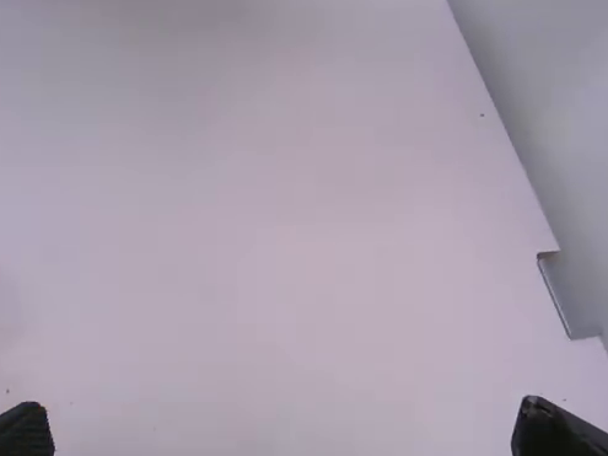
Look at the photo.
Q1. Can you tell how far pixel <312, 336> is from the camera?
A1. About 25.4 centimetres

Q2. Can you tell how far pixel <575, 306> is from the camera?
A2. About 35.3 centimetres

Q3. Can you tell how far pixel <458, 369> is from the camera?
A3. About 28.3 centimetres

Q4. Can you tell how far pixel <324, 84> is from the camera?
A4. About 34.9 centimetres

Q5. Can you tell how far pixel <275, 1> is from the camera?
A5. About 36.9 centimetres

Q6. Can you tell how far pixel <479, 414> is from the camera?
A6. About 27.4 centimetres

